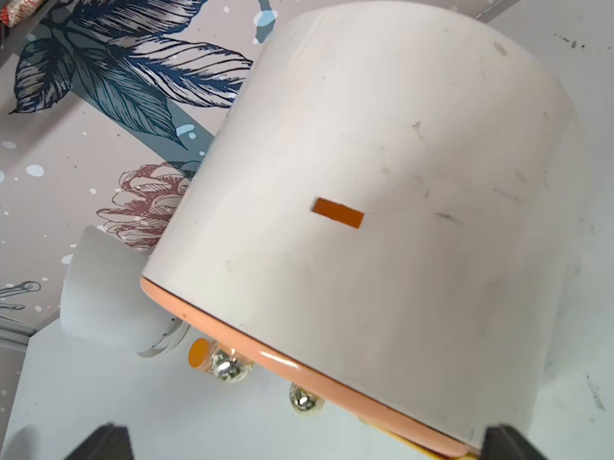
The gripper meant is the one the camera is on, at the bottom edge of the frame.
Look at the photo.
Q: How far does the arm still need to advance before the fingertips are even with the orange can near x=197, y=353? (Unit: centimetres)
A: Roughly 31.1cm.
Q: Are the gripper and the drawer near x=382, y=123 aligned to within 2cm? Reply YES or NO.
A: NO
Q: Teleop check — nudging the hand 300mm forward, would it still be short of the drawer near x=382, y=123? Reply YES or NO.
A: NO
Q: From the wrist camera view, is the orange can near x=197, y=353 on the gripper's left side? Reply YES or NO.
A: YES
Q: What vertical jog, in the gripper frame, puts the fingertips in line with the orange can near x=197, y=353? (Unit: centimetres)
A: Down: 28.3cm.
